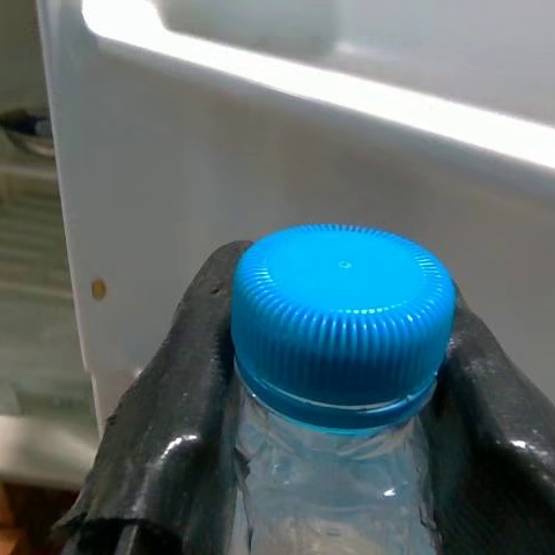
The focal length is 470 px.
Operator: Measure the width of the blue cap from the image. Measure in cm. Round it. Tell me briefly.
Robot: Just about 3 centimeters.
